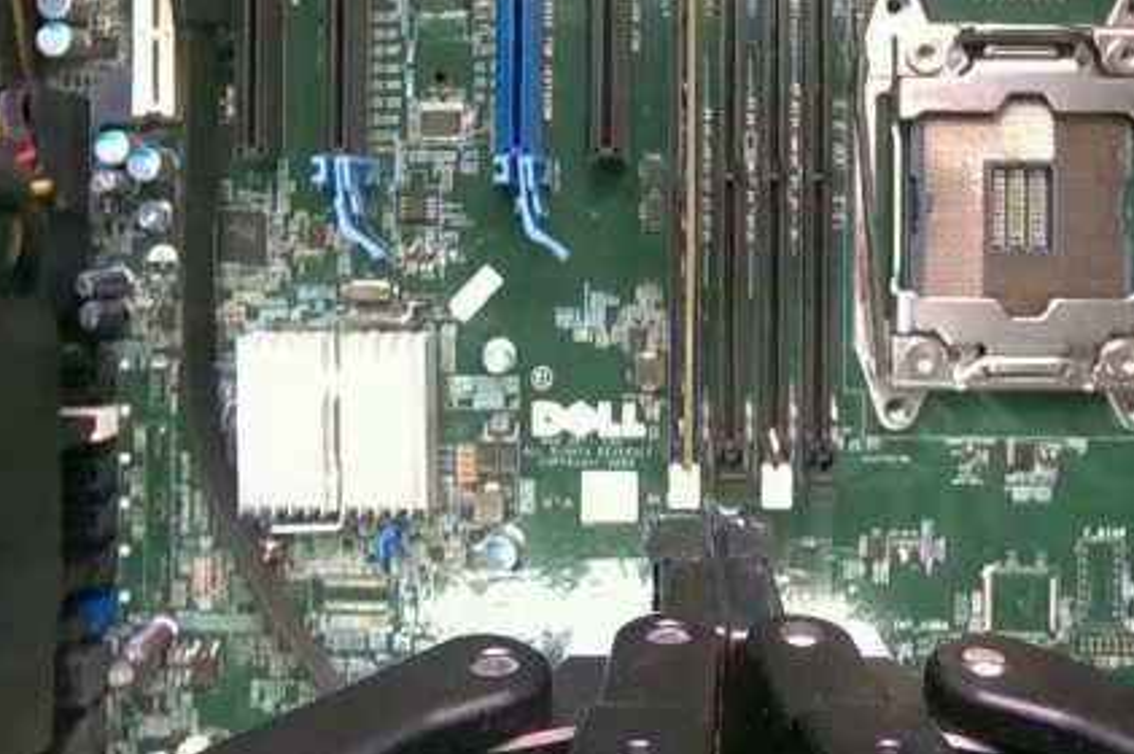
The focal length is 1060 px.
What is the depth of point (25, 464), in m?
0.216
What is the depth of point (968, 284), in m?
0.245
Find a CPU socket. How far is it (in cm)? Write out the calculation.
Location: (1022, 146)
Endpoints: (1022, 25), (1022, 389)
Apparent size = 389 - 25 = 364 px
Actual size ≈ 8.4 cm
Depth = focal length · actual size / apparent size = 1060 · 8.4 / 364 = 24.5 cm
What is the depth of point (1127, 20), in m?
0.246
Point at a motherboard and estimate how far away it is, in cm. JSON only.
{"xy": [728, 130], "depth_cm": 24.8}
